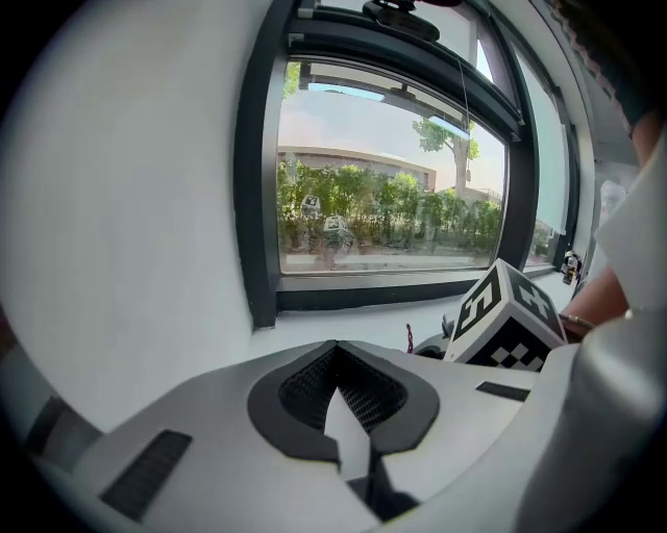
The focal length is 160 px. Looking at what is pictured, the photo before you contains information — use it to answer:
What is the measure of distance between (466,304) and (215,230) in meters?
0.266

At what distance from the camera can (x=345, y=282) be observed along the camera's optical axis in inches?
14.32

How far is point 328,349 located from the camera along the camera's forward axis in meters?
0.092

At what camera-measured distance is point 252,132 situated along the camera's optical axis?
0.166 meters

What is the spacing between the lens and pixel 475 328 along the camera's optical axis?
70 millimetres

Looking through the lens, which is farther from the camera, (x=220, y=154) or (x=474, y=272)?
(x=474, y=272)

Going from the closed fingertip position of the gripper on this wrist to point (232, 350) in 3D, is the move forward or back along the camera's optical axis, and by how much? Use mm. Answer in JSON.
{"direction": "forward", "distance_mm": 66}

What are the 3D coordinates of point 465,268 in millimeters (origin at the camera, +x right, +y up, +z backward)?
(502, -13, -508)

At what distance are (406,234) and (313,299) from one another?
0.319m

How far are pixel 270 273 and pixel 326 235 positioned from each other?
7.13 inches

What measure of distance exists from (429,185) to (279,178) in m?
0.410

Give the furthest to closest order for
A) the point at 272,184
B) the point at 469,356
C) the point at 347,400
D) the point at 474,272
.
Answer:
the point at 474,272, the point at 272,184, the point at 347,400, the point at 469,356

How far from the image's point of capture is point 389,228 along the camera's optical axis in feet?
1.363

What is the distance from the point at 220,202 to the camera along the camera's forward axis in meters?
0.161

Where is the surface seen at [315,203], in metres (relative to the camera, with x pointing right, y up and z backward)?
(-0.048, 0.147, -0.361)

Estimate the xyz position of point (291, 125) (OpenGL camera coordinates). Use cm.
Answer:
(-10.1, 32.1, -28.5)

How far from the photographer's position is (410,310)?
1.156 feet

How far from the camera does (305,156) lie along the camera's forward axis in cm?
31.9

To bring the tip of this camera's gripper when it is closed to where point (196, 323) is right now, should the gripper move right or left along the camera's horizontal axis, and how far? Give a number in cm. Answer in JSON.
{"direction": "left", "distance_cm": 13.6}

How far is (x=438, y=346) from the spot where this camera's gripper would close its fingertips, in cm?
12.3

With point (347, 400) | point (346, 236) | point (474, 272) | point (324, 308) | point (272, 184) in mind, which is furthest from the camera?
point (474, 272)

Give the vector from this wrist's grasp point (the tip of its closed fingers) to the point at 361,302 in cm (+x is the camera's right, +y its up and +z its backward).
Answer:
(5.1, -3.4, -24.3)

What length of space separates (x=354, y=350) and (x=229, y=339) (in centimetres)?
17.8

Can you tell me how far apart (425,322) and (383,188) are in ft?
1.119

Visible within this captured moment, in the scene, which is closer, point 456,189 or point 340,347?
point 340,347

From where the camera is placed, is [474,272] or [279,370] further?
[474,272]

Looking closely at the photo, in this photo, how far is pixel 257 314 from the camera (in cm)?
26.3
